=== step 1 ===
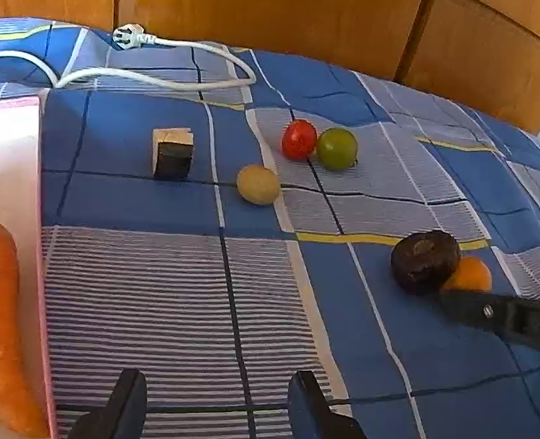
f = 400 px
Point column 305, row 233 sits 9.7 inches from the camera.
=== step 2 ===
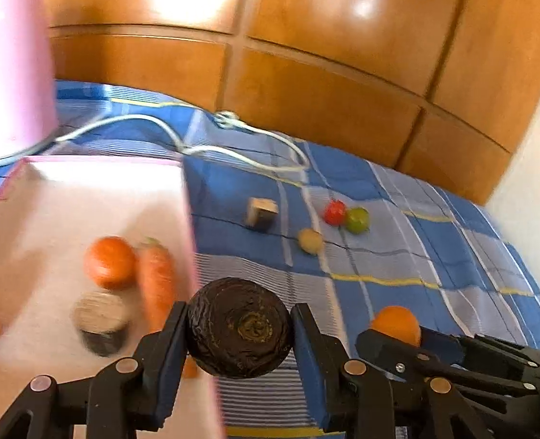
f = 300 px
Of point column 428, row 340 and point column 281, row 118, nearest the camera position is point column 428, row 340.
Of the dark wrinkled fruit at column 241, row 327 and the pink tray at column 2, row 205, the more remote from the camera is the pink tray.
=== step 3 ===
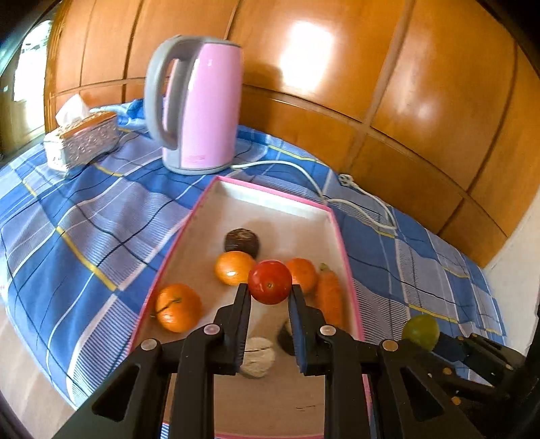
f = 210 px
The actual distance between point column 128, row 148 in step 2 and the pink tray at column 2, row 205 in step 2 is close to 6.9 inches.
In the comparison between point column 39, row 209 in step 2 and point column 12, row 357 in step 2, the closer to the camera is point column 12, row 357 in step 2.
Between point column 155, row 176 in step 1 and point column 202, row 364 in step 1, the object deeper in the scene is point column 155, row 176 in step 1.
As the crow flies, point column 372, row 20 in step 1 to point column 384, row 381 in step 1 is 18.7 inches.
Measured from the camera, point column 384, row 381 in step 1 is 6.9 inches away.
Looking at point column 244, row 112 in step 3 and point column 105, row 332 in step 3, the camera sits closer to point column 105, row 332 in step 3.
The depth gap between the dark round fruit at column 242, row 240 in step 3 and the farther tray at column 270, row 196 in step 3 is 3.4 inches.
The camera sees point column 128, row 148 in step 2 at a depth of 13.1 inches.
